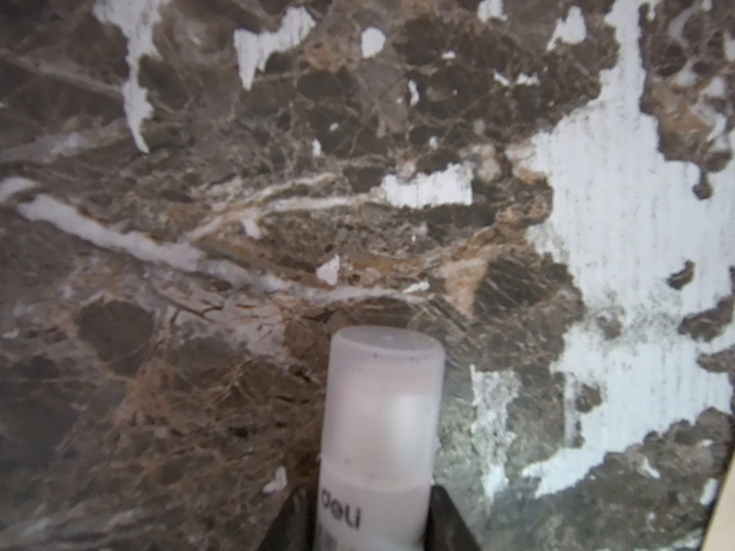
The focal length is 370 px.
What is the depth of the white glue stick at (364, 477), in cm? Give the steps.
Real size: about 2.4 cm
Opposite edges: (320, 474), (431, 484)
Size in pixels = sqrt((431 - 320)^2 + (484 - 474)^2) = 111 px
Depth = focal length * real size / size in pixels = 370 * 2.4 / 111 = 8.0 cm
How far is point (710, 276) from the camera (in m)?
0.11
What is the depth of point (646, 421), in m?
0.11
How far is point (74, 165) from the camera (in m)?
0.08
